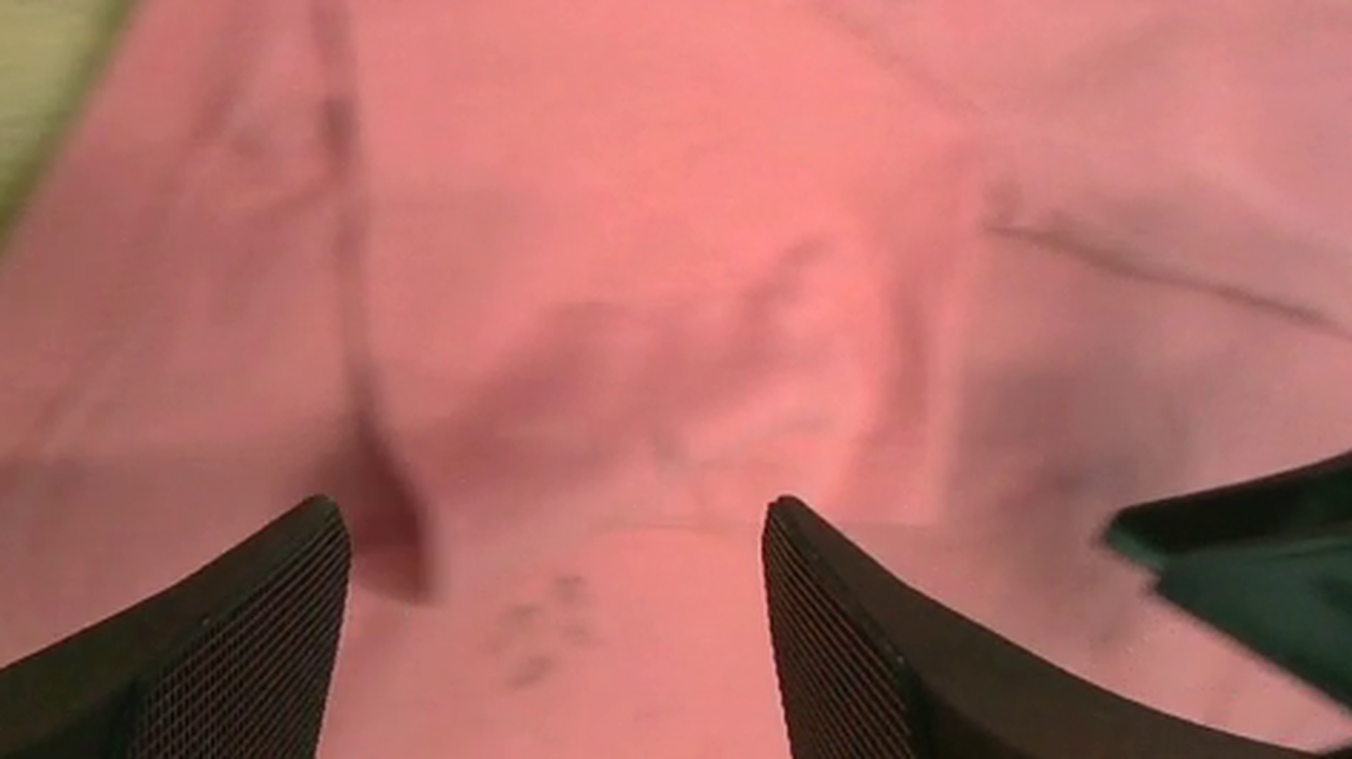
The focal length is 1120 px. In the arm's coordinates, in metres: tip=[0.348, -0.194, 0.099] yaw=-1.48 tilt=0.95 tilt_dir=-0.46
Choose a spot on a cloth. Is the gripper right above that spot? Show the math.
Cloth: at (648, 115)
Where the gripper would land: (309, 429)
Error right in the picture ≈ 0.079 m
Error up in the picture ≈ 0.063 m
Picture right, in the arm's axes = (cos(yaw), sin(yaw)) = (cos(-1.48), sin(-1.48)) = (0.091, -0.996)
Picture up, in the arm's axes = (-sin(yaw), cos(yaw)) = (0.996, 0.091)
Move = error right × picture right + error up × picture up = 0.079 × (0.091, -0.996) + 0.063 × (0.996, 0.091) = (0.070, -0.073) m
New position = tip + move = (0.348, -0.194) + (0.070, -0.073) = (0.418, -0.267) m
Distance to move = √(0.070² + (-0.073)²) = 0.101 m
Lined up (within 0.02 m)? 0.101 ≥ 0.02, so no
